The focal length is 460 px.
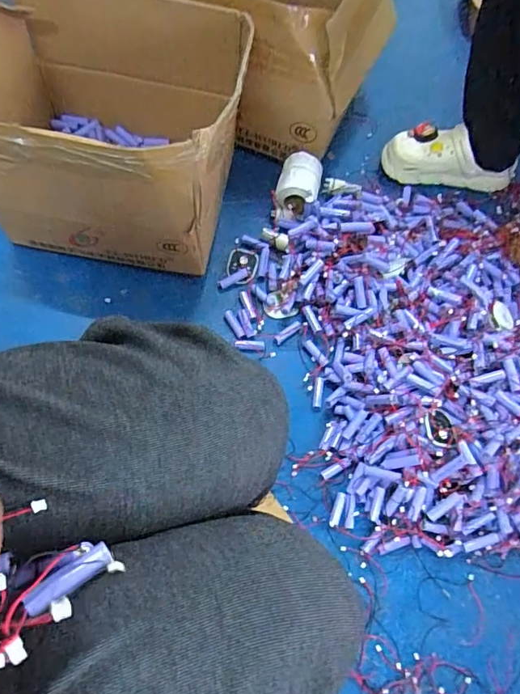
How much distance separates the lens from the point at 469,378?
2.331ft

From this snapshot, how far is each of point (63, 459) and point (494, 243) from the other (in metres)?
0.84

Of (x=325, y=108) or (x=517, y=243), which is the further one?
(x=517, y=243)

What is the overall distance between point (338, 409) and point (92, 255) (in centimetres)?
46.9

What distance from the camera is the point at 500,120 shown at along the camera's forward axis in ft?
2.81

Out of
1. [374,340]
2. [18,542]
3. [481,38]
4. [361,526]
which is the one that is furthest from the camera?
[481,38]

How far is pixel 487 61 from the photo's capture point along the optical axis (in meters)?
0.83

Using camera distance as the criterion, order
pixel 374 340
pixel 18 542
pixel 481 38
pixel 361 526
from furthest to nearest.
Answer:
1. pixel 481 38
2. pixel 374 340
3. pixel 361 526
4. pixel 18 542

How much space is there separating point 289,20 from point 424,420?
59.4 cm

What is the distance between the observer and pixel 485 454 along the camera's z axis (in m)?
0.63

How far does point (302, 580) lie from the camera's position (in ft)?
0.73

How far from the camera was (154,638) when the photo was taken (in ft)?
0.65

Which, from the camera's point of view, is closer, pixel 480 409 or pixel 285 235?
pixel 480 409

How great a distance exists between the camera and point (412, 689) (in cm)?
59.1

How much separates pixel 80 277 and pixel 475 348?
640mm

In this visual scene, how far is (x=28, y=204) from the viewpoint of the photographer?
64.5 cm

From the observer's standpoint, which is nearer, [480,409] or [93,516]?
[93,516]

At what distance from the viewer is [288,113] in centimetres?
81.0

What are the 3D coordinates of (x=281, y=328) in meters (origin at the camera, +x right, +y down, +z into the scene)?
(0.033, -0.026, 0.787)

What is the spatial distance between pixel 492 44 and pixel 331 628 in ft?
2.97

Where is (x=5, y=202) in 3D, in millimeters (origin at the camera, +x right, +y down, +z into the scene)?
(-368, -205, 655)

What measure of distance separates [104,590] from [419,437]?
529mm

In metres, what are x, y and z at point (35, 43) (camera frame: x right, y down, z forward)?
(-0.354, -0.467, 0.742)
